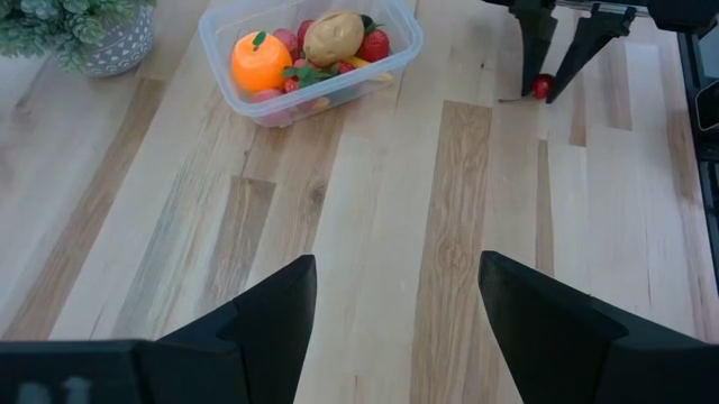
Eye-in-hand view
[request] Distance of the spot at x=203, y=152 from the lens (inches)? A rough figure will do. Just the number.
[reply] 13
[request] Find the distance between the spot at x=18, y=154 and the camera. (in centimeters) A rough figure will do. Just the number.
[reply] 32
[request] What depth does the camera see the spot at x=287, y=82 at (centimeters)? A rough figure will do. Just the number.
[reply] 31
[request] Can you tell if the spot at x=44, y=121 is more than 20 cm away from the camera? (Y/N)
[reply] Y.
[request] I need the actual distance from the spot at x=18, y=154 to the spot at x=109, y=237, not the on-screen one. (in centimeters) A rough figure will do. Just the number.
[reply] 13
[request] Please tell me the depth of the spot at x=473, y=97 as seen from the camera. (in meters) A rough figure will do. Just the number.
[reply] 0.35
